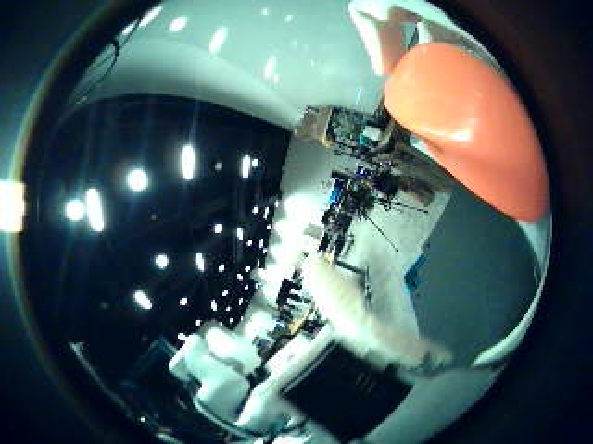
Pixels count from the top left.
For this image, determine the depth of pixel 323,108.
Approx. 155.4 centimeters.
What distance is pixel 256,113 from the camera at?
Approx. 320.8 centimeters.
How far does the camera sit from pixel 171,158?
Approx. 208.0 centimeters.
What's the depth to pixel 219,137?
Approx. 297.6 centimeters.
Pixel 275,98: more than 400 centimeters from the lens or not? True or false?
False.
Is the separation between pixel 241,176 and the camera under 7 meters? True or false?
True.
